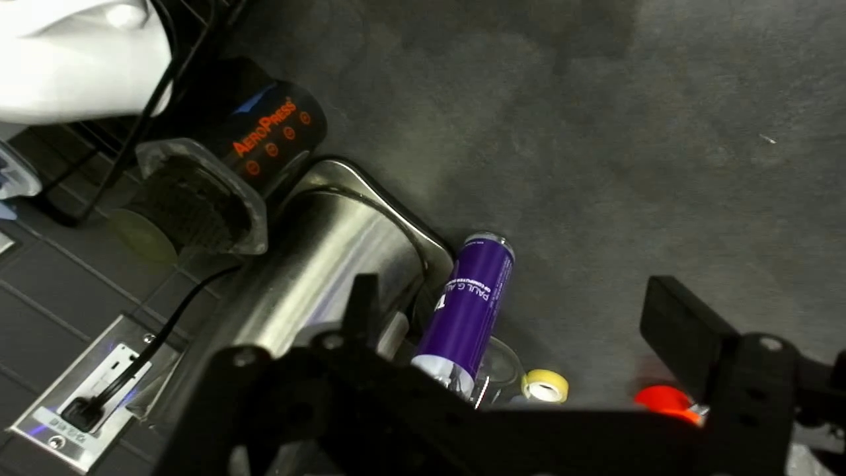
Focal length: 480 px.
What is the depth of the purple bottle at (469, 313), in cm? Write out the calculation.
True span ≈ 4.6 cm
Endpoints: (436, 304), (495, 321)
Span in pixels = sqrt((495 - 436)^2 + (321 - 304)^2) = 61 px
Distance from the camera = focal length * true span / span in pixels = 480 * 4.6 / 61 = 36.2 cm
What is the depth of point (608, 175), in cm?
34.3
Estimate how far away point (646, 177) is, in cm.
33.3
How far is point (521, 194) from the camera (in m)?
0.382
